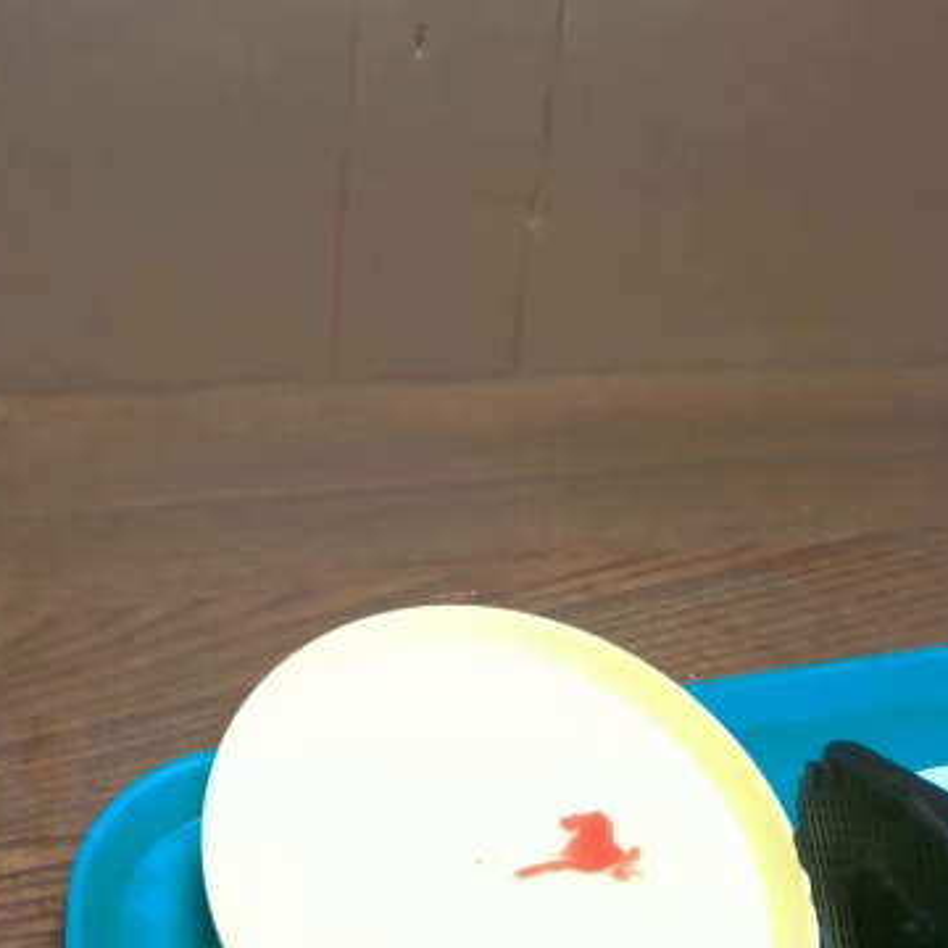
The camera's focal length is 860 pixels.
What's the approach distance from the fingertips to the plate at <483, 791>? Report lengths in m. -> 0.149m
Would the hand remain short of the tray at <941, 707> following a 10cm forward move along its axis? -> yes
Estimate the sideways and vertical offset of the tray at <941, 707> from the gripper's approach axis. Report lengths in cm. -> 24.1cm right and 18.1cm down
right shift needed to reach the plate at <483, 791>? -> yes
